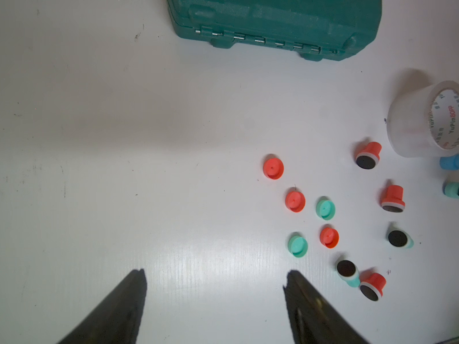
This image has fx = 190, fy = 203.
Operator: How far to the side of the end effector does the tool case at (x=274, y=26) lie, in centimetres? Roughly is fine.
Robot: Right: 6 centimetres
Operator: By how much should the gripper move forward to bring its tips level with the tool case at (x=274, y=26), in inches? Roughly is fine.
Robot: 7 inches
